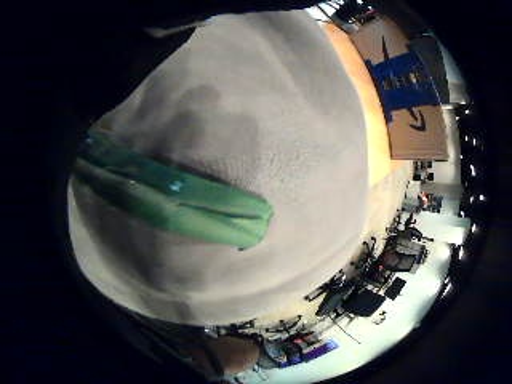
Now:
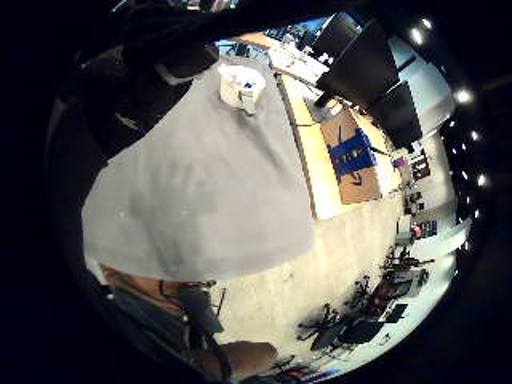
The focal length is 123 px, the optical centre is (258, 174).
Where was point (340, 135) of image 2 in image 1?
[384, 47]
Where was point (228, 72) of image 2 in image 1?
out of view
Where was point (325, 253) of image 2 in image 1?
hidden
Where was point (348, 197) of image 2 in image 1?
[400, 148]
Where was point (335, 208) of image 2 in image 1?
[384, 164]
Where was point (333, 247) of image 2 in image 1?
hidden
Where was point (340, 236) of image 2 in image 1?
hidden
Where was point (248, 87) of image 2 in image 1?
out of view
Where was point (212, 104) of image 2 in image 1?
out of view
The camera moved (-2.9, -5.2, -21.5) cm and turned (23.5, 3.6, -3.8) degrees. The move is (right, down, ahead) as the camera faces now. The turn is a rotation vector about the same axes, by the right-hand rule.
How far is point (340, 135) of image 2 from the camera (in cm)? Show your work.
Match in image 1: (384, 47)
Lens distortion: too large to triangulate
Depth by eye ~ 42.4 cm
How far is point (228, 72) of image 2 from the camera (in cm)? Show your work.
Match in image 1: out of view, so can't triangulate
Depth by eye ~ 22.6 cm
